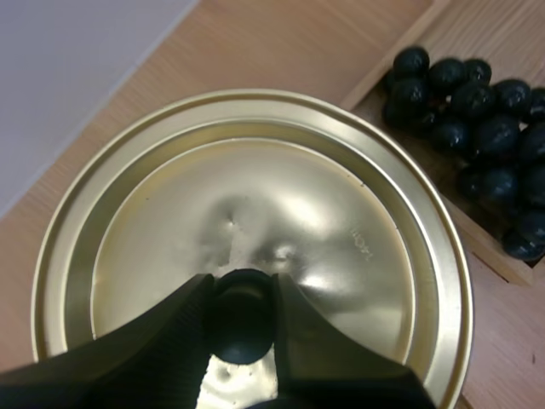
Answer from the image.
What's the camera depth reading for the spot at pixel <99, 187> (cm)? Return JSON.
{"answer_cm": 14.0}

Which of these is closer to the viewer: the round golden metal lid near <281, 204> or the spot at pixel <123, 91>? Return JSON.
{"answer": "round golden metal lid near <281, 204>"}

The spot at pixel <372, 243> is less than 30 cm from camera, true? Return JSON.
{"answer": true}

I'd like the distance from the camera to the spot at pixel <255, 33>. [cm] Return JSON.
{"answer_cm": 25.6}

